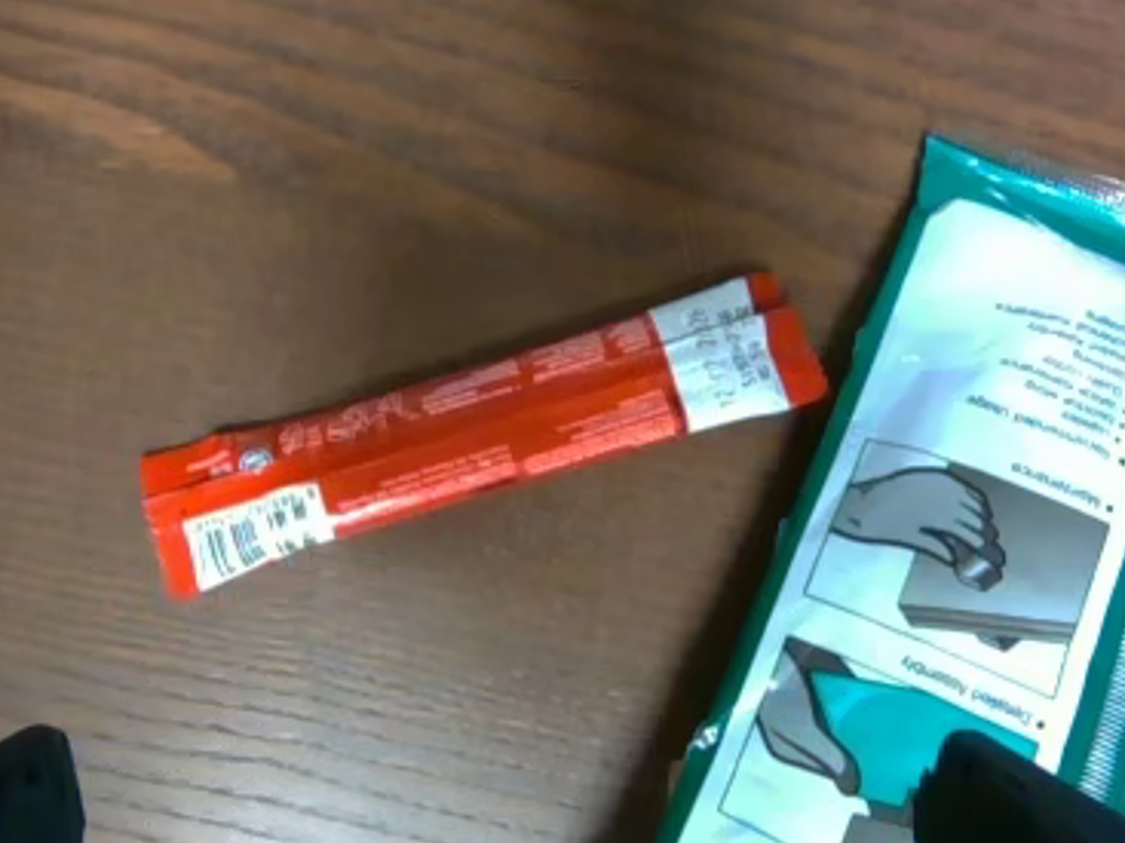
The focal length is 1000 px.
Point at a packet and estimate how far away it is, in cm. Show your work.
Pixel: (262, 492)
Opposite edges: (150, 531), (802, 326)
Apparent size = sqrt((802 - 150)**2 + (531 - 326)**2) = 683 px
Real size ~ 15.7 cm
Depth = focal length * real size / apparent size = 1000 * 15.7 / 683 = 23.0 cm
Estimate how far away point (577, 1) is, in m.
0.247
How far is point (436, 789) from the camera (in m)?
0.228
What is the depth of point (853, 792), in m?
0.194
